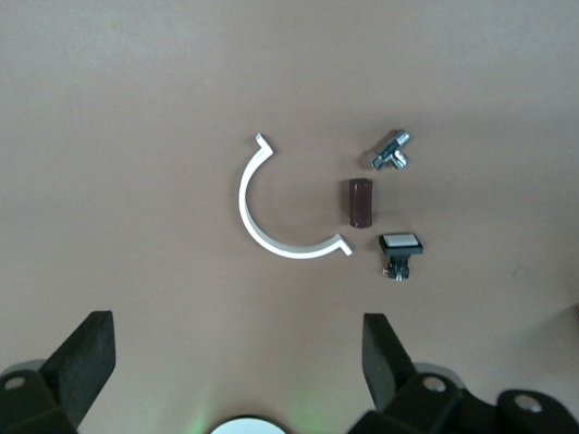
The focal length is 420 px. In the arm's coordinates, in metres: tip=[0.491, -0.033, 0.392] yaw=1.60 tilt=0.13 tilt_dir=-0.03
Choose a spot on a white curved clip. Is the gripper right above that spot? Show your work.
White curved clip: pixel (291, 251)
Going straight down, the gripper lands at: (258, 161)
Error right in the image ≈ 0.041 m
Error up in the image ≈ -0.125 m
Image right, in the arm's axes = (cos(yaw), sin(yaw)) = (cos(1.60), sin(1.60)) = (-0.029, 1.000)
Image up, in the arm's axes = (-sin(yaw), cos(yaw)) = (-1.000, -0.029)
Move = error right × image right + error up × image up = 0.041 × (-0.029, 1.000) + (-0.125) × (-1.000, -0.029) = (0.124, 0.045) m
New position = tip + move = (0.491, -0.033) + (0.124, 0.045) = (0.615, 0.012) m
Length of the move = √(0.124² + 0.045²) = 0.132 m
Lined up (within 0.02 m)? 0.132 ≥ 0.02, so no
